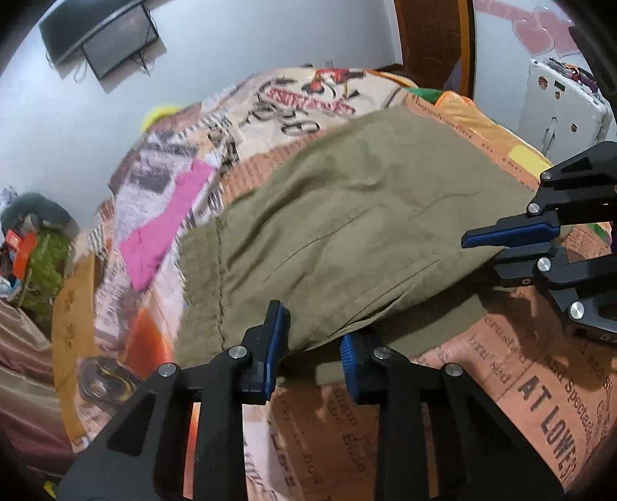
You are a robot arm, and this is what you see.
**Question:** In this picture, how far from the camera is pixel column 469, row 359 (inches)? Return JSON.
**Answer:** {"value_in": 3.8}

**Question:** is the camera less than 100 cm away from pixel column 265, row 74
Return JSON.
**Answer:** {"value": true}

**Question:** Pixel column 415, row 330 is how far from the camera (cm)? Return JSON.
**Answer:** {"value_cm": 12.0}

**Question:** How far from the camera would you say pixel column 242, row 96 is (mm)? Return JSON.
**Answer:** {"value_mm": 536}

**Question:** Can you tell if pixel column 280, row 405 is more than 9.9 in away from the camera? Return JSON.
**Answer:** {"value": false}

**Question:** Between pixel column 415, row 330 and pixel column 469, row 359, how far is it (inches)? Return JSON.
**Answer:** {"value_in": 1.5}

